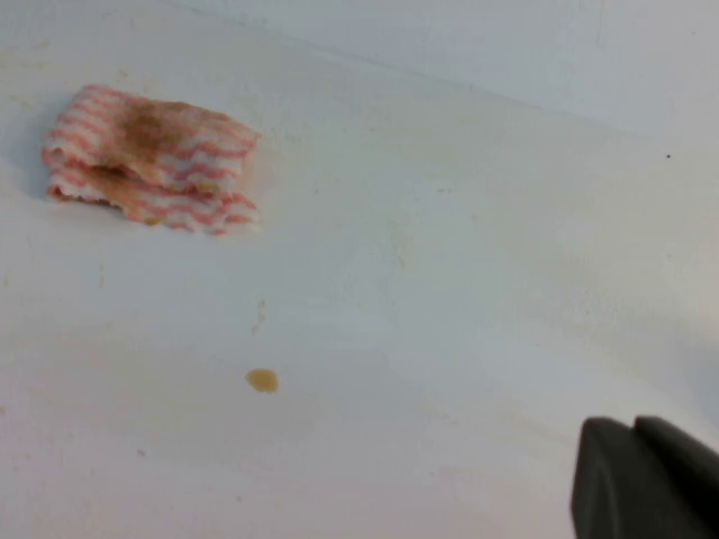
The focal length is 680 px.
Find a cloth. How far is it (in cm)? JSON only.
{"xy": [149, 157], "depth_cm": 38.8}
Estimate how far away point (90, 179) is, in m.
0.370
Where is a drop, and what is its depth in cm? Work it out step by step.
Pixel: (261, 381)
Edges: (246, 381), (278, 381)
Span in the image = 278 − 246 = 32 px
Real span ≈ 1.4 cm
Distance = focal length × real span / span in the image = 680 × 1.4 / 32 = 29.7 cm
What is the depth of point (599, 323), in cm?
38.8
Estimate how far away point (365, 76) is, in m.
0.549
